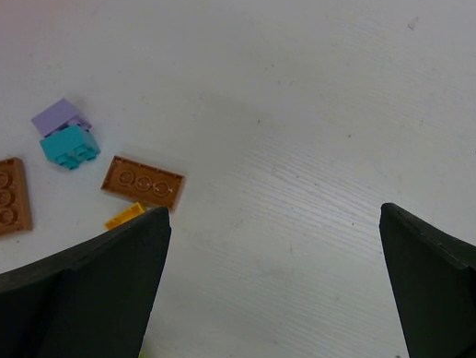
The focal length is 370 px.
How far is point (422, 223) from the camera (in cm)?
11.7
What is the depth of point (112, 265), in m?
0.10
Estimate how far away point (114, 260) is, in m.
0.10
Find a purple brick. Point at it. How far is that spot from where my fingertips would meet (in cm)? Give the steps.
Where the fingertips would meet: at (274, 213), depth ~ 14.9 cm
Purple brick: at (61, 114), depth ~ 29.9 cm
Ahead = object depth - fingertip depth = 29.9 - 14.9 = 15.0 cm
Right of the fingertips ~ -18.2 cm
Down from the fingertips ~ -6.2 cm
Straight-line distance = sqrt(ahead**2 + right**2 + down**2) = sqrt(15.0**2 + (-18.2)**2 + (-6.2)**2) = 24.4 cm
